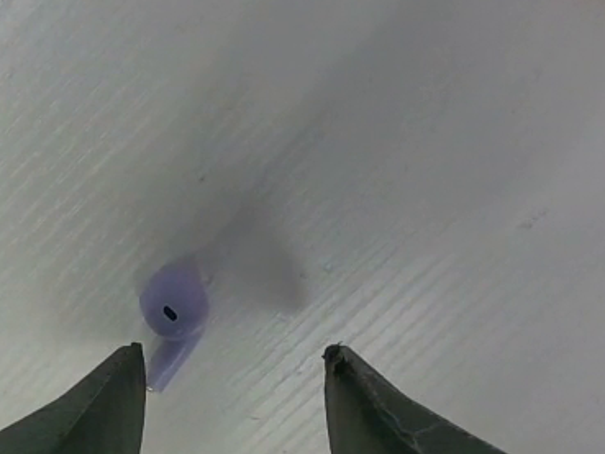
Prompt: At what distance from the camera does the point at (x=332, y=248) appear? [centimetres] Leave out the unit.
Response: 16

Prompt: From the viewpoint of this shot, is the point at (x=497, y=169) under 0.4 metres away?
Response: Yes

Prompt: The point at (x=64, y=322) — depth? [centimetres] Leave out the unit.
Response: 15

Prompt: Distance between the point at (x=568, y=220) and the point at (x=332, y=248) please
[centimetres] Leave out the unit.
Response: 6

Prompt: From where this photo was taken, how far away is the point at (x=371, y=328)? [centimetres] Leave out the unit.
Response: 17

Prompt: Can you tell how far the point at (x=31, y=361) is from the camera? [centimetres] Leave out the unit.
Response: 15

